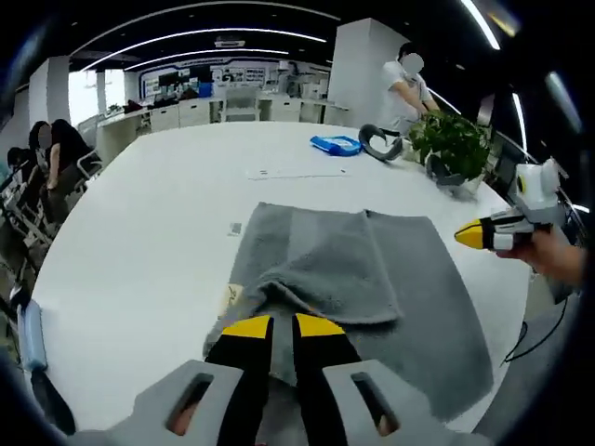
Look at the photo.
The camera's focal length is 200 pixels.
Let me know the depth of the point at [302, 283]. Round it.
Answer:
19 cm
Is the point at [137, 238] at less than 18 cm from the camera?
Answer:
No
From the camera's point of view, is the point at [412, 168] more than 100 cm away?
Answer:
No
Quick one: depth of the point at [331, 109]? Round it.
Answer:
325 cm
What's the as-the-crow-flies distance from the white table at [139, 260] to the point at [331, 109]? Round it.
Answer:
395 cm
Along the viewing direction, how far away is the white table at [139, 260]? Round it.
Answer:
20 cm
